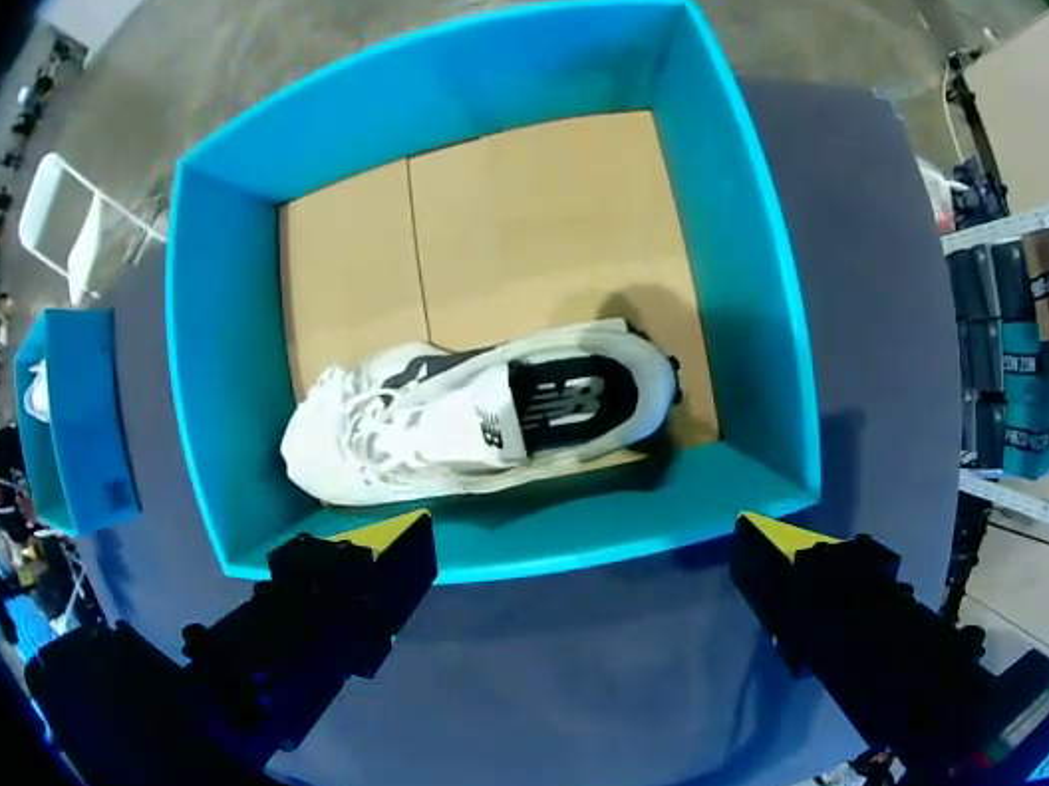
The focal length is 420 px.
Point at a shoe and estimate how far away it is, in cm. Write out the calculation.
Location: (428, 423)
Edge pixels: (471, 353), (488, 490)
Span in the image = √((488 − 471)² + (490 − 353)²) = 138 px
Physical span ≈ 7.9 cm
Depth = focal length × physical span ÷ span in the image = 420 × 7.9 ÷ 138 = 24.0 cm
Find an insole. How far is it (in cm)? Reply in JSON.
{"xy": [569, 399], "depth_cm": 27.2}
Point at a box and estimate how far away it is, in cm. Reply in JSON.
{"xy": [529, 68], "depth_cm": 22.8}
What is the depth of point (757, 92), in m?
0.318
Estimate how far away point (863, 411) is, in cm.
32.9
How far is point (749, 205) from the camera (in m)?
0.197
